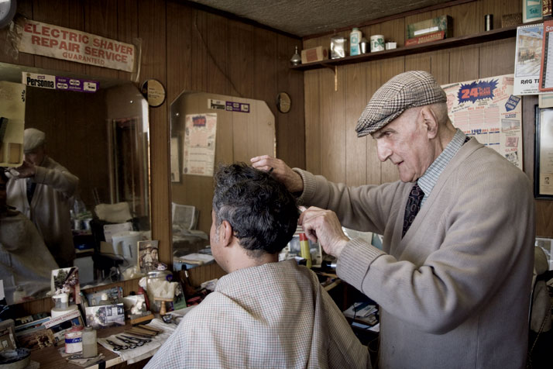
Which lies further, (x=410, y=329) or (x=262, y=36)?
(x=262, y=36)

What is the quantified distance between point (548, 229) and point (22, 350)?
301 cm

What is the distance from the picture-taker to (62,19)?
7.09ft

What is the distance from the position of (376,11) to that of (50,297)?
2814 millimetres

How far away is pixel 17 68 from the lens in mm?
2000

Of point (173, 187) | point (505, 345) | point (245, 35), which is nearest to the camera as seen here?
point (505, 345)

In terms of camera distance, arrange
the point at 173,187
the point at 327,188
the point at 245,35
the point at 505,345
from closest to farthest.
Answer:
the point at 505,345, the point at 327,188, the point at 173,187, the point at 245,35

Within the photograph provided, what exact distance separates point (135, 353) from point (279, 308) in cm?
100

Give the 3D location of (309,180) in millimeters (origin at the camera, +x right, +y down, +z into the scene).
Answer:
(138, -18, 1797)

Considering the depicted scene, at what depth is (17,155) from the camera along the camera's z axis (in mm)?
2004

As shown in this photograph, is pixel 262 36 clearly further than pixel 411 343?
Yes

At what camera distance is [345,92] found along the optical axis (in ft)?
11.8

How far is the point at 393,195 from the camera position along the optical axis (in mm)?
1802

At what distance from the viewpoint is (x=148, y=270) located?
255 centimetres

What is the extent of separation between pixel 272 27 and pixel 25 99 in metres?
2.00

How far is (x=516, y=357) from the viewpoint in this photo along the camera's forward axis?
1.32 m

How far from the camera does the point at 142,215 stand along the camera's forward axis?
2541mm

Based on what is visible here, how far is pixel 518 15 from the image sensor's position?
107 inches

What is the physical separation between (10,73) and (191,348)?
1.59 meters

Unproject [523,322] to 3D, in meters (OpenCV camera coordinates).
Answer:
(0.78, 0.43, 1.34)

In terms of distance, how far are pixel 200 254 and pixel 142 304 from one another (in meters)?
0.60

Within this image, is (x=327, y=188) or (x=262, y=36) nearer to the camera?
(x=327, y=188)

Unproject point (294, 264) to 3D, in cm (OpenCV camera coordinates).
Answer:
(6, 27, 143)
